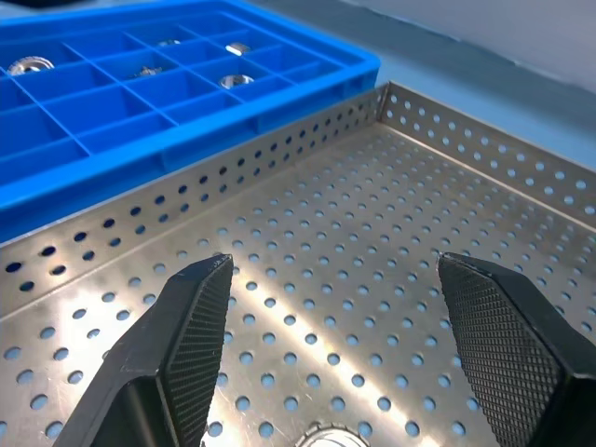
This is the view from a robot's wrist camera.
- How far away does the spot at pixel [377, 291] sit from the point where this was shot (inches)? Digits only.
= 8.9
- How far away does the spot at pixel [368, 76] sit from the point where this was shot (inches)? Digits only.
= 13.4
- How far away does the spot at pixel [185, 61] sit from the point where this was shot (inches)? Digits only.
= 15.4
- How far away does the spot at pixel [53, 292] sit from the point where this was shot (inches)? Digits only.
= 8.2
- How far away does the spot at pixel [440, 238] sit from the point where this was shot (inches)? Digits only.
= 10.5
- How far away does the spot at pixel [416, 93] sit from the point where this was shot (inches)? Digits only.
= 13.5
